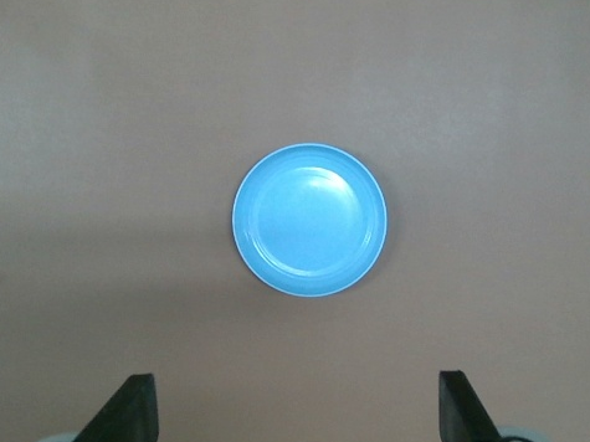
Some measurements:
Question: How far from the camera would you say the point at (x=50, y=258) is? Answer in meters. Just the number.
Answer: 0.67

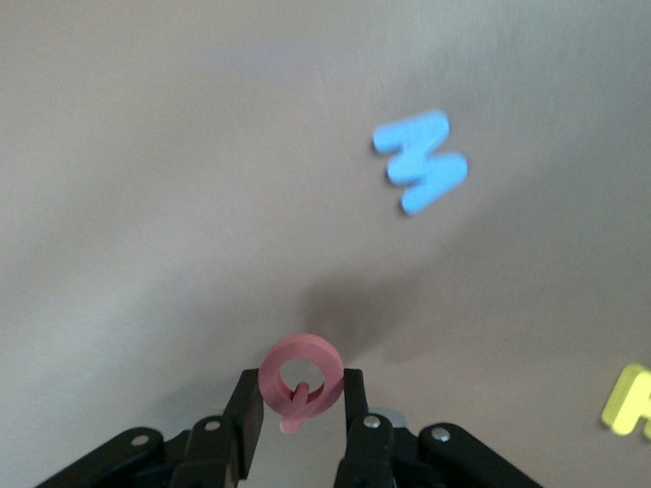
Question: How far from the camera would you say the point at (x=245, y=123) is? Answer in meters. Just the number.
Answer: 0.18

